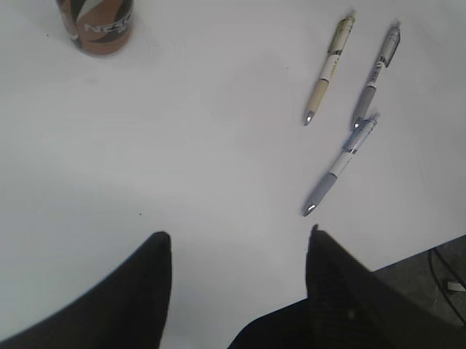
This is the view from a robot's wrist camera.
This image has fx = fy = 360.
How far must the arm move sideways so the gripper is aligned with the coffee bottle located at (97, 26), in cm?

left 10.6 centimeters

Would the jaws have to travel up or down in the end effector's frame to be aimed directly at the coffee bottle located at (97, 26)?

up

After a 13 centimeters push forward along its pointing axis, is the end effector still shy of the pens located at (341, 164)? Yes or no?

yes

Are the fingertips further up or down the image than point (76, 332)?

up

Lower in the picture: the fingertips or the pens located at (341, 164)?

the fingertips

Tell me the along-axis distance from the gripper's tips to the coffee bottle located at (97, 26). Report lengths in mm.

about 190 millimeters

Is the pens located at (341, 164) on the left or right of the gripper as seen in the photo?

right

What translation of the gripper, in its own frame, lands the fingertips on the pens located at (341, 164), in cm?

right 11.7 centimeters, down 7.4 centimeters, forward 27.3 centimeters

